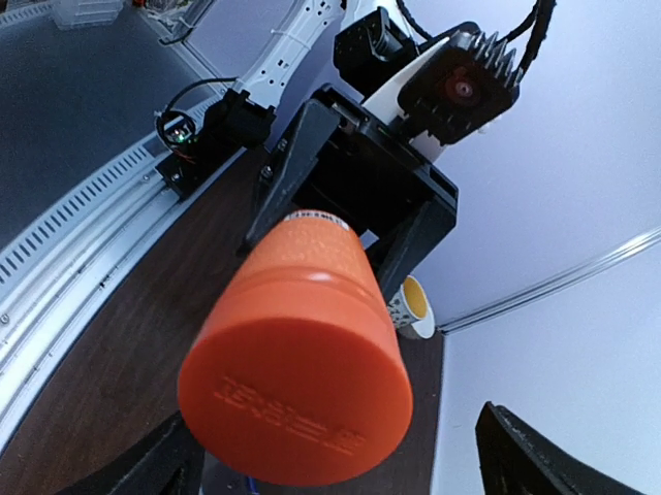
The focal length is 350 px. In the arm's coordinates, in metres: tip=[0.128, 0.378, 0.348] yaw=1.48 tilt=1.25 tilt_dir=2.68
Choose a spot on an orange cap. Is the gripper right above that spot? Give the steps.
Orange cap: at (294, 387)
Where the gripper would land: (103, 435)
Error right in the image ~ -0.034 m, after correcting for the viewing angle (in raw pixels, the point is right of the landing spot)
Error up in the image ~ 0.004 m
Image right, in the arm's axes = (cos(yaw), sin(yaw)) = (cos(1.48), sin(1.48)) = (0.091, 0.996)
Image up, in the arm's axes = (-sin(yaw), cos(yaw)) = (-0.996, 0.091)
Move = error right * image right + error up * image up = -0.034 * (0.091, 0.996) + 0.004 * (-0.996, 0.091) = (-0.007, -0.034) m
New position = tip + move = (0.128, 0.378) + (-0.007, -0.034) = (0.121, 0.344) m
Distance to move = sqrt((-0.007)**2 + (-0.034)**2) = 0.035 m
Lined up (within 0.02 m)? 0.035 >= 0.02, so no
